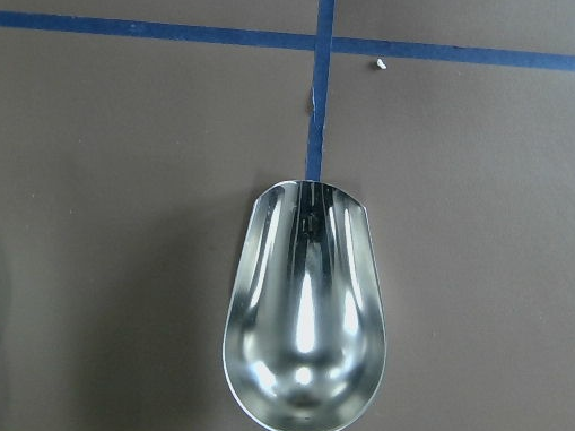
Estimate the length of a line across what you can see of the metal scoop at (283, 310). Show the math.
True size: about 9.5 cm
Opposite edges: (228, 310), (382, 310)
Size in the image = 382 - 228 = 154 px
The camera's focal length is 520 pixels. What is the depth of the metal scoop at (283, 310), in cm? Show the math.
Depth = focal length * true size / size in the image = 520 * 9.5 / 154 = 32.1 cm
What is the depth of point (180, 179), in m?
0.342
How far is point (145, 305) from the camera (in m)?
0.345
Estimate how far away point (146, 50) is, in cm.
33.7
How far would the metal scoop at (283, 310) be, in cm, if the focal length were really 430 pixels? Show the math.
Depth = focal length * true size / size in the image = 430 * 9.5 / 154 = 26.5 cm
